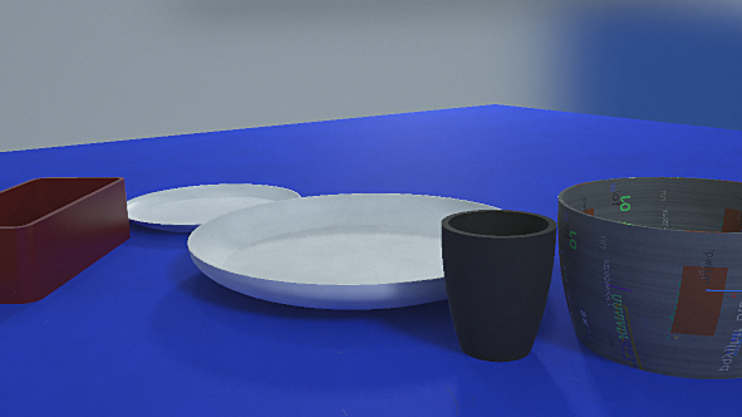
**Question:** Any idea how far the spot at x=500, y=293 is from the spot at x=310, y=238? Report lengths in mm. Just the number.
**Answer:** 210

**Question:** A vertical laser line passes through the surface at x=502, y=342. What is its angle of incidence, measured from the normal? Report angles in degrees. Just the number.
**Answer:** 75

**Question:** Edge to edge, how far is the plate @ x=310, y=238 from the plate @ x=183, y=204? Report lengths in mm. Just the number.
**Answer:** 17

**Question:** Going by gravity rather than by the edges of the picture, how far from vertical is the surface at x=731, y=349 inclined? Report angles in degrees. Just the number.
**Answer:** 15

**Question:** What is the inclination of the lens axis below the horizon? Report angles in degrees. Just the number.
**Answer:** 13

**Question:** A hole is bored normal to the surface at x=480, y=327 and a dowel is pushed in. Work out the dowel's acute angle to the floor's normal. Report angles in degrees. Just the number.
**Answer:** 77

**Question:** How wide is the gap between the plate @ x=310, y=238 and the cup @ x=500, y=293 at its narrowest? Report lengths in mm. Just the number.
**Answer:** 12

